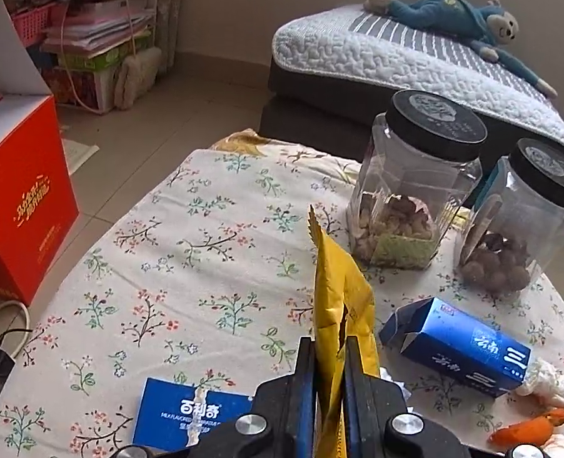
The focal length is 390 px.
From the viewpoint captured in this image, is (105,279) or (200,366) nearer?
(200,366)

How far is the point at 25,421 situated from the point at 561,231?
1.685 feet

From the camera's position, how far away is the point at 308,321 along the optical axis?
336 millimetres

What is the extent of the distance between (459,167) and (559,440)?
0.259 meters

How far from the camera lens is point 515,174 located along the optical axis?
12.40 inches

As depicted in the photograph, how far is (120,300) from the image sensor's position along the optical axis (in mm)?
330

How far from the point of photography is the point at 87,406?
0.253 metres

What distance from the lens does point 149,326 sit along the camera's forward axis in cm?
31.5

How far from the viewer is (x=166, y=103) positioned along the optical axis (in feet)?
3.758

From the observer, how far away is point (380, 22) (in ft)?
2.385

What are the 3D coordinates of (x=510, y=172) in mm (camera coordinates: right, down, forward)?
(217, -58, 322)

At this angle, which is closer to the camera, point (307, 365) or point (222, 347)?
point (307, 365)

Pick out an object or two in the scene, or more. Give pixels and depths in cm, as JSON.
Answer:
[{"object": "floral table", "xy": [161, 267], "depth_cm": 36.3}, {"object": "yellow snack wrapper", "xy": [337, 315], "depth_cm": 11.1}, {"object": "dark blue box", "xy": [463, 349], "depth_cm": 26.7}, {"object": "flat blue packet", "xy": [187, 414], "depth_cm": 24.6}]

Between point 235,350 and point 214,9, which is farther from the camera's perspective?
point 214,9

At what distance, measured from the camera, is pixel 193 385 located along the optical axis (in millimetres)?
281

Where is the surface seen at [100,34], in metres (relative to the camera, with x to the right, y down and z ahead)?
(-0.509, -0.536, 0.880)

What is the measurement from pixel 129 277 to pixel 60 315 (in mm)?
79

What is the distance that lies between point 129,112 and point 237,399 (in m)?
1.060
